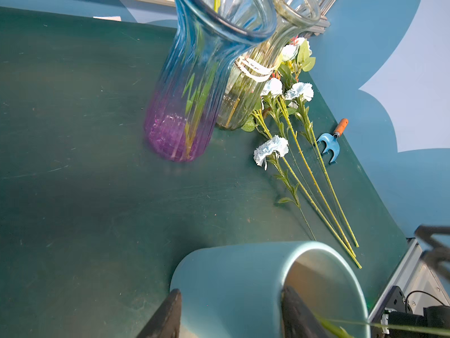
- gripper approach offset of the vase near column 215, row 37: 133 millimetres.
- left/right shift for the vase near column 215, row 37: Left: 14 millimetres.
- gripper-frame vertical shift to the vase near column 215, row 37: Up: 118 millimetres.
